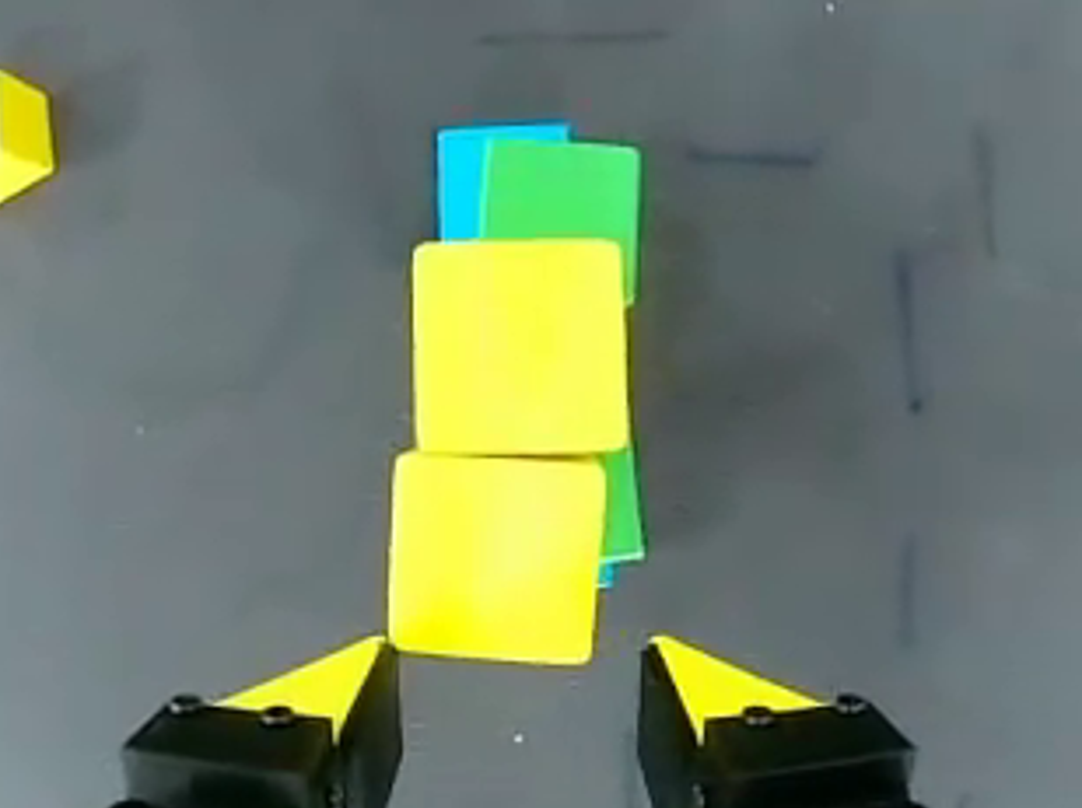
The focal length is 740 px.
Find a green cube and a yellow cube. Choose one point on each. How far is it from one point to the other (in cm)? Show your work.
Green cube: pixel (548, 194), depth ≈ 13.2 cm
Yellow cube: pixel (495, 536), depth ≈ 10.3 cm
Offset in the image plane ≈ 5.7 cm
Depth offset = 13.2 − 10.3 = 2.9 cm
Total distance = √(offset in the image plane² + depth offset²) = √(5.7² + 2.9²) = 6.4 cm
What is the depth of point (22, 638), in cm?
19.4
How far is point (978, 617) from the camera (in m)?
0.190
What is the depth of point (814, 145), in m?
0.190
